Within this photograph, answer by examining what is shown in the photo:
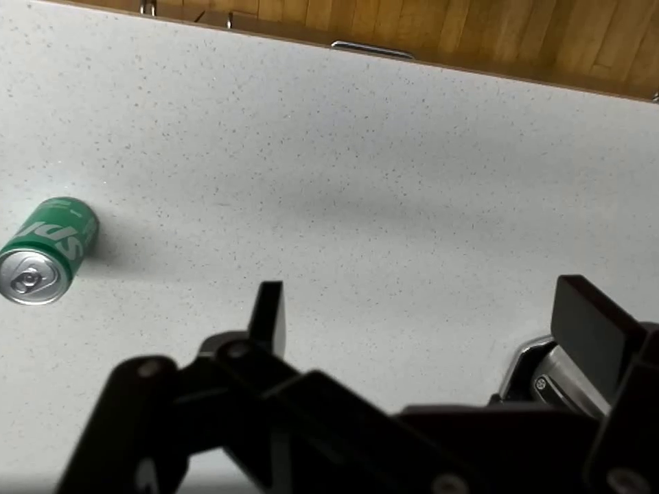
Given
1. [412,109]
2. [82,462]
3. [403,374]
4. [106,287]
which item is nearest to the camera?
[82,462]

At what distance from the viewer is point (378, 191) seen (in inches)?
20.58

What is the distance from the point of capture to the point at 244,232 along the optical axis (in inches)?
20.42

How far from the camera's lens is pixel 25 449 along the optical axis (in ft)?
1.974

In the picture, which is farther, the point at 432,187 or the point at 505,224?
the point at 505,224

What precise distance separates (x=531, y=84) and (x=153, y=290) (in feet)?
1.452

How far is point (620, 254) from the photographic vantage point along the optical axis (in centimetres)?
61.9

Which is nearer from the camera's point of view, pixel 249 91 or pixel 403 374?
pixel 249 91

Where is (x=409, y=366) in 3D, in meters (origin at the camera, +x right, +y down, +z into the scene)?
(0.103, 0.154, 0.648)

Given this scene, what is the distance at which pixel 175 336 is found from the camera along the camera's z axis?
0.565 m

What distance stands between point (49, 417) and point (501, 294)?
0.558m

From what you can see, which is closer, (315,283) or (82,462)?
(82,462)

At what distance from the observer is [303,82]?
0.459 m

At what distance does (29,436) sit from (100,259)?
0.855 feet

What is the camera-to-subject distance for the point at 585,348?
0.468ft

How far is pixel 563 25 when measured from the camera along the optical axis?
1230 millimetres

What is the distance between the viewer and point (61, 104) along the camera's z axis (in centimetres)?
43.2

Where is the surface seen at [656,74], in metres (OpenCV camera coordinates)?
(0.882, -0.466, 1.354)

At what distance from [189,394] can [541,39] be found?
1376mm

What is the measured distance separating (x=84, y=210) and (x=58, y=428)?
29.8cm

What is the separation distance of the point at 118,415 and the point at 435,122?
459 mm

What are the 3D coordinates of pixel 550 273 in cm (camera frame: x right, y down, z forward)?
(27.0, 3.2, 61.4)

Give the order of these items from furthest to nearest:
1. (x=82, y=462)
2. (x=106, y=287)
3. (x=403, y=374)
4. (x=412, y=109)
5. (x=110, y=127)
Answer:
(x=403, y=374) → (x=106, y=287) → (x=412, y=109) → (x=110, y=127) → (x=82, y=462)
